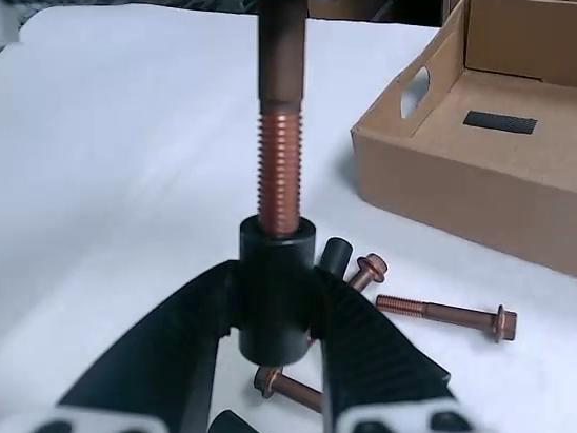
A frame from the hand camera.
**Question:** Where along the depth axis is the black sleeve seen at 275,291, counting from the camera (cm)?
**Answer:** The black sleeve seen at 275,291 sits about 12.7 centimetres away.

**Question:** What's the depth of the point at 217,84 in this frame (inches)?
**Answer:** Looks like 19.8 inches.

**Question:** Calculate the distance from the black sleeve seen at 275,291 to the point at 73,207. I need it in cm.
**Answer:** Approximately 33.3 centimetres.

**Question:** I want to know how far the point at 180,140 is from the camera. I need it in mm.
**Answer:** It's 445 millimetres away.

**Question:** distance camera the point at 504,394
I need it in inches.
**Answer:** The camera is 9.2 inches from the point at 504,394.

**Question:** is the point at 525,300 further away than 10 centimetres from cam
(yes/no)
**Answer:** yes

